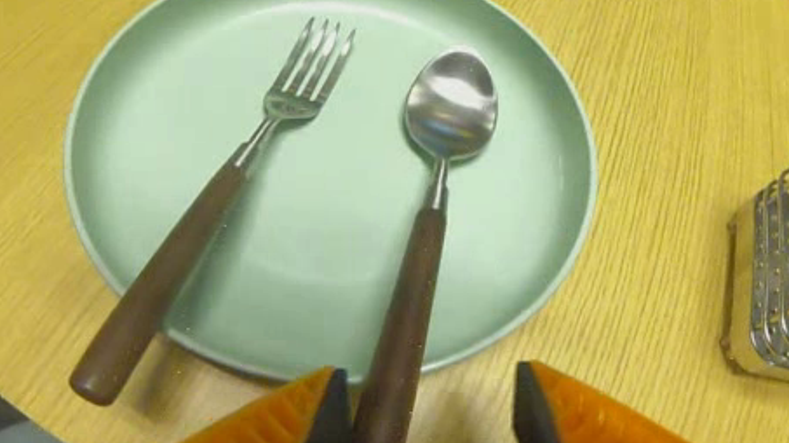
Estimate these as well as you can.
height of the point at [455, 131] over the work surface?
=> 1.8 centimeters
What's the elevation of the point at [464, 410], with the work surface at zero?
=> 0.0 centimeters
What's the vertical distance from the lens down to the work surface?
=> 20.4 centimeters
